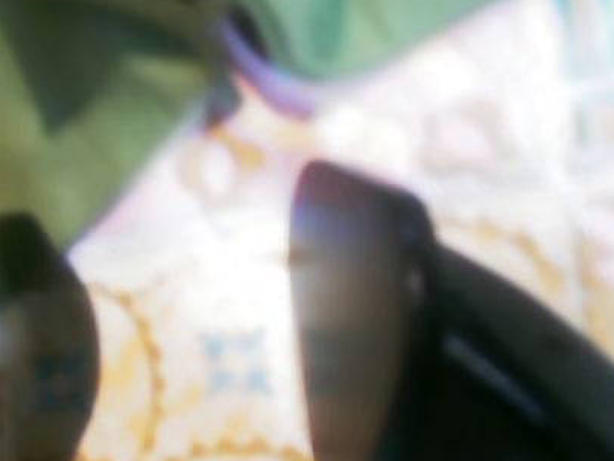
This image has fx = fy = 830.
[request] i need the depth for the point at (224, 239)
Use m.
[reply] 0.119 m
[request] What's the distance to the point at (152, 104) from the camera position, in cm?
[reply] 11.9 cm
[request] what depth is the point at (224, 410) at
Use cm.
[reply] 11.6 cm
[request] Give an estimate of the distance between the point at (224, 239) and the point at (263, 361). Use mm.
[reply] 18 mm
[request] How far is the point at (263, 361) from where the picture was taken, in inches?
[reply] 4.6 in
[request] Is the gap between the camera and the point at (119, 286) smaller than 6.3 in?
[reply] Yes
